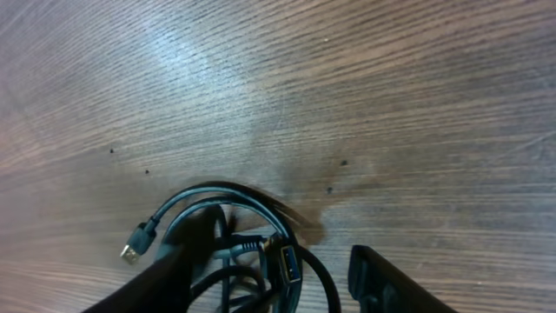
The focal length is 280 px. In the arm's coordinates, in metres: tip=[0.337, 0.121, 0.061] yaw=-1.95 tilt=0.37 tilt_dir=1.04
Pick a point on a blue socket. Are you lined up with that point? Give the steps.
Blue socket: at (293, 267)
Spot straight below the gripper: (321, 174)
Gap right in the picture ≈ -0.007 m
Gap up in the picture ≈ -0.049 m
Picture right, in the arm's axes = (cos(yaw), sin(yaw)) = (cos(-1.95), sin(-1.95)) = (-0.370, -0.929)
Picture up, in the arm's axes = (-sin(yaw), cos(yaw)) = (0.929, -0.370)
Move = gap right * picture right + gap up * picture up = -0.007 * (-0.370, -0.929) + (-0.049) * (0.929, -0.370) = (-0.043, 0.025) m
Target = tip + move = (0.337, 0.121) + (-0.043, 0.025) = (0.294, 0.146) m
Distance to move = sqrt((-0.043)^2 + 0.025^2) = 0.050 m
Lined up (within 0.02 m)? 0.050 >= 0.02, so no
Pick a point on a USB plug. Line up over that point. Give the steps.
USB plug: at (135, 249)
Spot straight below the gripper: (321, 174)
Gap right in the picture ≈ -0.146 m
Gap up in the picture ≈ -0.090 m
Picture right, in the arm's axes = (cos(yaw), sin(yaw)) = (cos(-1.95), sin(-1.95)) = (-0.370, -0.929)
Picture up, in the arm's axes = (-sin(yaw), cos(yaw)) = (0.929, -0.370)
Move = gap right * picture right + gap up * picture up = -0.146 * (-0.370, -0.929) + (-0.090) * (0.929, -0.370) = (-0.030, 0.169) m
Target = tip + move = (0.337, 0.121) + (-0.030, 0.169) = (0.307, 0.290) m
Distance to move = sqrt((-0.030)^2 + 0.169^2) = 0.172 m
Lined up before the move (within 0.02 m)? 0.172 >= 0.02, so no
